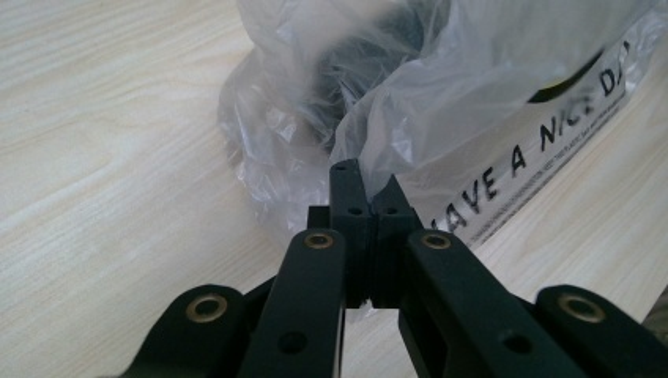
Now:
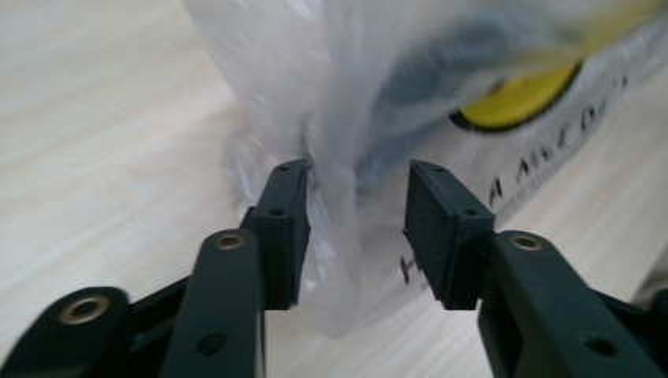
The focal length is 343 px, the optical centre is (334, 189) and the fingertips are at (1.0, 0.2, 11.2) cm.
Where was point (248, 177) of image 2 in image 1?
[248, 132]
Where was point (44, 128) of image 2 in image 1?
[4, 69]
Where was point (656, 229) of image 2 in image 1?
out of view
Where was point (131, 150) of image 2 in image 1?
[110, 98]
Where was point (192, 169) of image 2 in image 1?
[183, 123]
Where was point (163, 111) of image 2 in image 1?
[148, 54]
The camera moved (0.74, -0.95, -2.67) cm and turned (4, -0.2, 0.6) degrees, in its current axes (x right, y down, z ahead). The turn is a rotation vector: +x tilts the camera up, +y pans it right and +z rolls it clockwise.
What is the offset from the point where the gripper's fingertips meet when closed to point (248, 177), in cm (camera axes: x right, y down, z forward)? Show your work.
In image 1: (248, 132)
Lens distortion: small
With the camera's turn undone = (248, 132) rotated by (-4, 0.2, -0.6) degrees = (250, 157)
Disparity in y = 157 - 177 = -20 px
Pixels from centre = 157 - 189 = -32 px
Depth = (focal length * move down - pixels from centre * move ahead) / disparity = (343 * (-0.95) - (-32) * (-2.67)) / (-20) = (-325.85 - 85.44) / (-20) = -411.29 / (-20) = 20.6 cm
Right of the camera = (x - centre x) * depth / focal length = (248 - 334) * 20.6 / 343 = -5.2 cm
Down from the camera = (y - centre y) * depth / focal length = (177 - 189) * 20.6 / 343 = -0.7 cm
From the fingertips = (right, down, depth) - fingertips = (-5.2, -0.7, 20.6) - (1.0, 0.2, 11.2) = (-6.2, -0.9, 9.4) cm
If I closed now, would that point be between the fingertips? no
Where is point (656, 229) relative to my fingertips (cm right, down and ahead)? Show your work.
In image 1: out of view, so can't triangulate
Depth ≈ 24.2 cm
Right of the camera ≈ 22.9 cm
Down from the camera ≈ 2.8 cm
From the fingertips = (right, down, depth) - fingertips = (22.9, 2.8, 24.2) - (1.0, 0.2, 11.2) = (21.9, 2.6, 13.0) cm
If I closed now, would that point be between the fingertips? no
